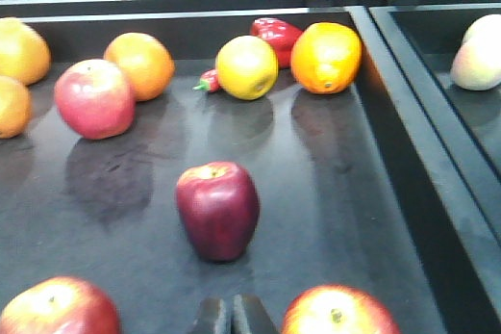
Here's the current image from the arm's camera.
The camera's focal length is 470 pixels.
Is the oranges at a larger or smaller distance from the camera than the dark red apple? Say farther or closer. farther
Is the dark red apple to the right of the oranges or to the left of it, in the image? right
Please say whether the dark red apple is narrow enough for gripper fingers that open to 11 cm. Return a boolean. true
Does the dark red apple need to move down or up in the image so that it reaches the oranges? up
